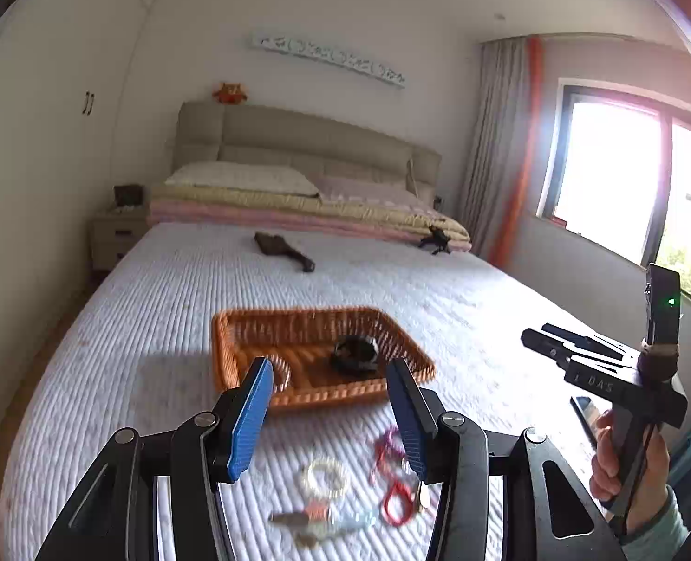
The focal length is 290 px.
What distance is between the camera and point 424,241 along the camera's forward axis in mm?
1479

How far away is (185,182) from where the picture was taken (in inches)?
39.73

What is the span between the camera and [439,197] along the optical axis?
7.581ft

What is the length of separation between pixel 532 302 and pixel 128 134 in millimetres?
2448

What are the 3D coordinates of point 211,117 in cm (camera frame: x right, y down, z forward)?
(-77.7, -97.0, 136.1)

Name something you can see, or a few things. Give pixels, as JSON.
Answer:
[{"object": "window", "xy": [617, 175]}]

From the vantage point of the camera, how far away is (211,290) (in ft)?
1.83

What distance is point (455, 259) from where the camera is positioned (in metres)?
1.40

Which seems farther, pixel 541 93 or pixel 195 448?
pixel 541 93

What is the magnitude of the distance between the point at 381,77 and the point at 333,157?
2.450 ft

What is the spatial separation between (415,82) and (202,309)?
87.88 inches

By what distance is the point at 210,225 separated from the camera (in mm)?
1026

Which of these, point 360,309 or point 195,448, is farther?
point 360,309

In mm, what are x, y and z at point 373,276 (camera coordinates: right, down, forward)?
(85, -13, 865)

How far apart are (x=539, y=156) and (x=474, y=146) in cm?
61.7

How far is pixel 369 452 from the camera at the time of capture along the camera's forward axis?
0.950 ft

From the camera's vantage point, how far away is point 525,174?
1763 mm

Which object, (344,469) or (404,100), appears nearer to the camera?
(344,469)
